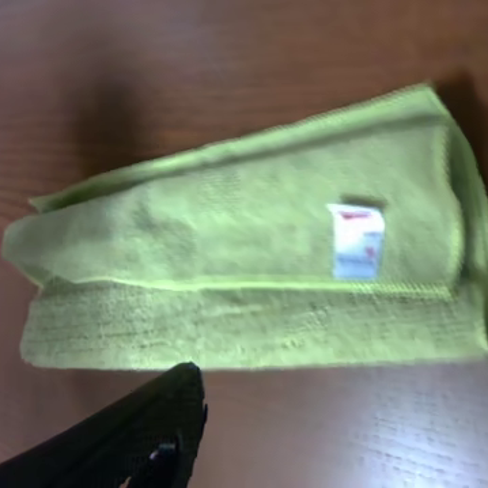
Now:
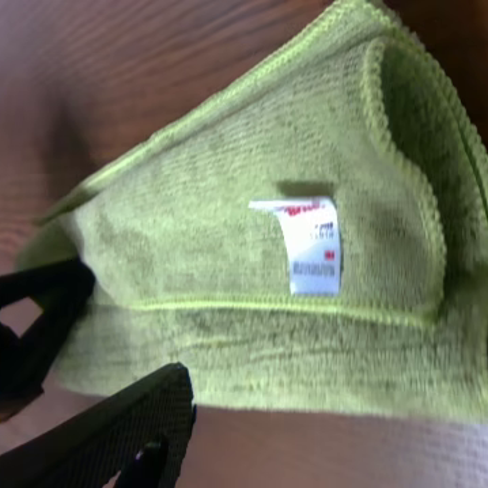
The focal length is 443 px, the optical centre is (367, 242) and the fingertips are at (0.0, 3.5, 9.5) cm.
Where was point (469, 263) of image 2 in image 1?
[474, 265]
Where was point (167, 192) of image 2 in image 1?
[236, 193]
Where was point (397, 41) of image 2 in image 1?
[451, 124]
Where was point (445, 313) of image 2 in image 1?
[458, 292]
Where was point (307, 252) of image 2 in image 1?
[351, 248]
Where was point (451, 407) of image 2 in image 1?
[457, 349]
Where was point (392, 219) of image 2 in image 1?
[428, 230]
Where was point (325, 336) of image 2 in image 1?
[361, 302]
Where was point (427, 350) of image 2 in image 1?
[446, 313]
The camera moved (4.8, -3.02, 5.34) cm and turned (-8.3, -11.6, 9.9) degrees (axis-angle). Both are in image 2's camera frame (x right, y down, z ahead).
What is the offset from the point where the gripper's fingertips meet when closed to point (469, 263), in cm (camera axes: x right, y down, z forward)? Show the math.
In image 1: (474, 265)
Lens distortion: small
Without the rotation = (474, 265) rotated by (8.3, 11.6, -9.9) degrees = (573, 172)
Parallax in x = 573 − 469 = 104 px
Pixels from centre = 573 − 367 = 206 px
Depth = (focal length × move right − pixels from centre × move ahead) ÷ parallax = (443 × 4.8 − 206 × 5.34) ÷ 104 = (2126.4 − 1100.04) ÷ 104 = 1026.36 ÷ 104 = 9.9 cm
Right of the camera = (x − centre x) × depth ÷ focal length = (469 − 367) × 9.9 ÷ 443 = 2.3 cm
Down from the camera = (y − centre y) × depth ÷ focal length = (263 − 242) × 9.9 ÷ 443 = 0.5 cm
From the fingertips = (right, down, depth) − fingertips = (2.3, 0.5, 9.9) − (0.0, 3.5, 9.5) = (2.3, -3.0, 0.4) cm
Between the fingers? no
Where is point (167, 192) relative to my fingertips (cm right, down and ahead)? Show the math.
In image 1: (236, 193)
Lens distortion: small
Without the rotation = (236, 193) rotated by (8.3, 11.6, -9.9) degrees = (315, 145)
Parallax in x = 315 − 167 = 148 px
Pixels from centre = 315 − 367 = -52 px
Depth = (focal length × move right − pixels from centre × move ahead) ÷ parallax = (443 × 4.8 − (-52) × 5.34) ÷ 148 = (2126.4 − (-277.68)) ÷ 148 = 2404.08 ÷ 148 = 16.2 cm
Right of the camera = (x − centre x) × depth ÷ focal length = (167 − 367) × 16.2 ÷ 443 = -7.3 cm
Down from the camera = (y − centre y) × depth ÷ focal length = (192 − 242) × 16.2 ÷ 443 = -1.8 cm
From the fingertips = (right, down, depth) − fingertips = (-7.3, -1.8, 16.2) − (0.0, 3.5, 9.5) = (-7.3, -5.3, 6.7) cm
Between the fingers? no
